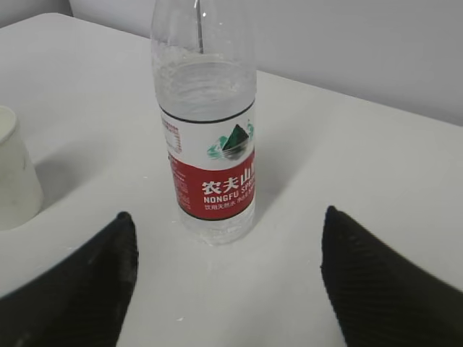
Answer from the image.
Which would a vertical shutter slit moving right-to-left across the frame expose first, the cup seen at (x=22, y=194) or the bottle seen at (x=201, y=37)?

the bottle

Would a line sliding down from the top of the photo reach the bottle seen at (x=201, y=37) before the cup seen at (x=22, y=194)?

yes

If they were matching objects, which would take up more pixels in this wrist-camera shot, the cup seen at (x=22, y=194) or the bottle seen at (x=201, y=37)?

the bottle

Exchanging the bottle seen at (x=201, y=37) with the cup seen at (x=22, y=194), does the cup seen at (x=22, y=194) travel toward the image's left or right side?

right

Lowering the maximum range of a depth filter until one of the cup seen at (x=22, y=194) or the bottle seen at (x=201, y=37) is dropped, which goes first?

the cup

